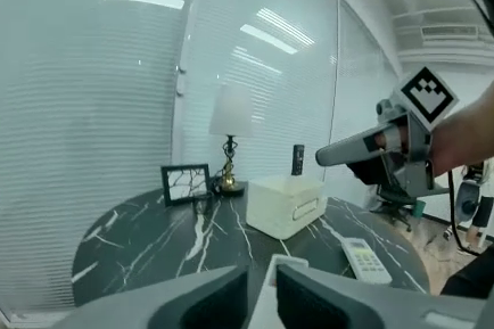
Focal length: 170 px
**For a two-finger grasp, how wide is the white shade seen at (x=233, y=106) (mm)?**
approximately 127 mm

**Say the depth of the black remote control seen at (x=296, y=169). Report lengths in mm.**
approximately 502 mm

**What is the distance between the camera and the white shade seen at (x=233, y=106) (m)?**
approximately 0.516 m

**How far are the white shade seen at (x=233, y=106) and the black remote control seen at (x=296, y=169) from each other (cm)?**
approximately 28.1 cm

